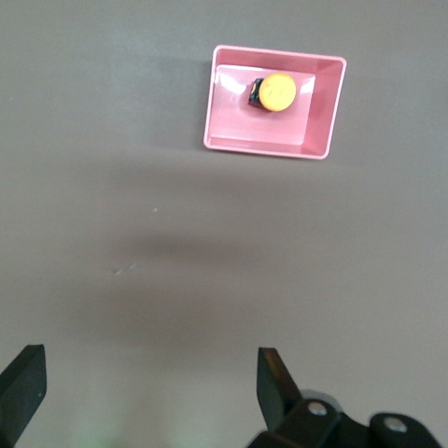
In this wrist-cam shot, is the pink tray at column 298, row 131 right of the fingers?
yep
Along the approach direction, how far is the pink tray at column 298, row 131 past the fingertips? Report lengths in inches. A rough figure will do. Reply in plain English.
Ignoring sideways offset, the pink tray at column 298, row 131 is ahead of the fingertips along the approach axis by 13 in.
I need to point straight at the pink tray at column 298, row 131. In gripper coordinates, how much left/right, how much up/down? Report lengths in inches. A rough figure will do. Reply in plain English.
In the gripper's own frame, pointing the fingers straight at the pink tray at column 298, row 131 calls for a shift of 7 in right and 6 in up.
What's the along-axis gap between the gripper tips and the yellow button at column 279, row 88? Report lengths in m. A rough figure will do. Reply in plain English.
Ignoring sideways offset, the yellow button at column 279, row 88 is ahead of the fingertips along the approach axis by 0.24 m.
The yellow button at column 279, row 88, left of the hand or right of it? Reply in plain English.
In the photo, the yellow button at column 279, row 88 is found to the right of the gripper.
